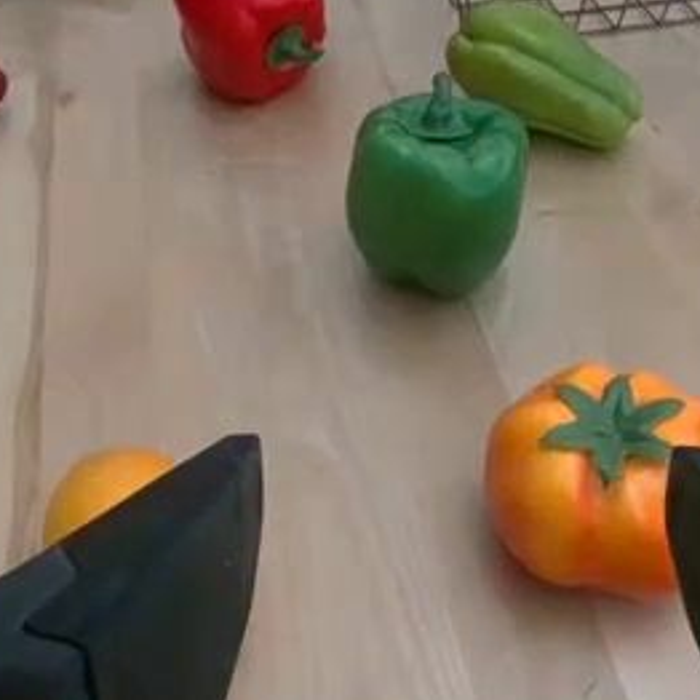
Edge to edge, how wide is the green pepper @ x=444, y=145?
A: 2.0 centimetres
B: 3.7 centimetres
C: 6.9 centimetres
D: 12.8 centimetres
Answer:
C: 6.9 centimetres
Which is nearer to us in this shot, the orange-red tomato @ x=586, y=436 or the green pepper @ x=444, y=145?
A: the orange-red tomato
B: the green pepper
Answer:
A: the orange-red tomato
